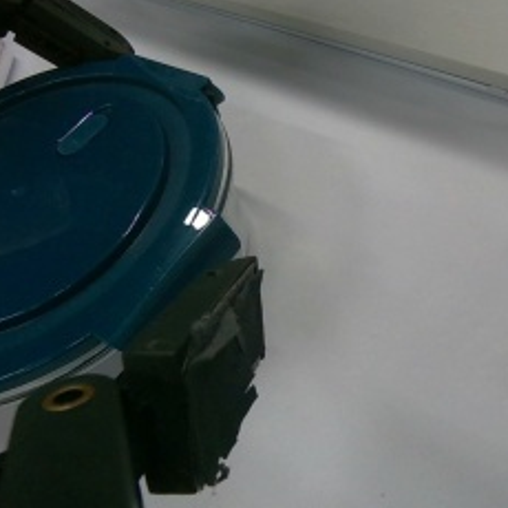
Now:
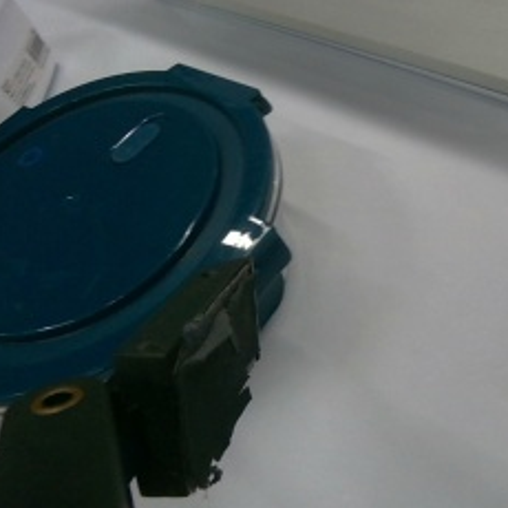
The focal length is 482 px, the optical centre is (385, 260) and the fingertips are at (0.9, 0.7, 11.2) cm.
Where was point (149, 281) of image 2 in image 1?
[95, 271]
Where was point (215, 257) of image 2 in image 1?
[162, 246]
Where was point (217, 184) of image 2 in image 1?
[164, 174]
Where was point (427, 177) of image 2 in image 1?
[387, 163]
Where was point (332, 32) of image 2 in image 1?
[290, 18]
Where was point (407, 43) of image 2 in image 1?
[367, 29]
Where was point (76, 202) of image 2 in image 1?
[20, 195]
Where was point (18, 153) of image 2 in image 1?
out of view
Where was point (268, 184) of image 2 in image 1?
[215, 173]
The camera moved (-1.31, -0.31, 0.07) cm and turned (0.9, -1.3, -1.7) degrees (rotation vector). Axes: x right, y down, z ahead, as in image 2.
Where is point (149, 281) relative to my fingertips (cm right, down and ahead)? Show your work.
Same point in image 1: (95, 271)
Lens distortion: small
Corrected for the turn = (95, 271) rotated by (-0.9, 1.3, 1.7) degrees = (109, 270)
Parallax in x = 109 - 149 = -40 px
Pixels from centre = 109 - 385 = -276 px
Depth = (focal length * move right - pixels from centre * move ahead) / parallax = (482 * (-1.31) - (-276) * 0.07) / (-40) = (-631.42 - (-19.32)) / (-40) = -612.1 / (-40) = 15.3 cm
Right of the camera = (x - centre x) * depth / focal length = (149 - 385) * 15.3 / 482 = -7.5 cm
Down from the camera = (y - centre y) * depth / focal length = (281 - 260) * 15.3 / 482 = 0.7 cm
From the fingertips = (right, down, depth) - fingertips = (-7.5, 0.7, 15.3) - (0.9, 0.7, 11.2) = (-8.4, 0.0, 4.1) cm
Between the fingers? no
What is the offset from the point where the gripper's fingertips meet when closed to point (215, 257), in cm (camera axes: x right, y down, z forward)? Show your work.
Same point in image 1: (162, 246)
Lens distortion: small
Corrected for the turn = (162, 246) rotated by (-0.9, 1.3, 1.7) degrees = (176, 247)
Parallax in x = 176 - 215 = -39 px
Pixels from centre = 176 - 385 = -209 px
Depth = (focal length * move right - pixels from centre * move ahead) / parallax = (482 * (-1.31) - (-209) * 0.07) / (-39) = (-631.42 - (-14.63)) / (-39) = -616.79 / (-39) = 15.8 cm
Right of the camera = (x - centre x) * depth / focal length = (215 - 385) * 15.8 / 482 = -5.6 cm
Down from the camera = (y - centre y) * depth / focal length = (257 - 260) * 15.8 / 482 = -0.1 cm
From the fingertips = (right, down, depth) - fingertips = (-5.6, -0.1, 15.8) - (0.9, 0.7, 11.2) = (-6.5, -0.8, 4.6) cm
Between the fingers? no
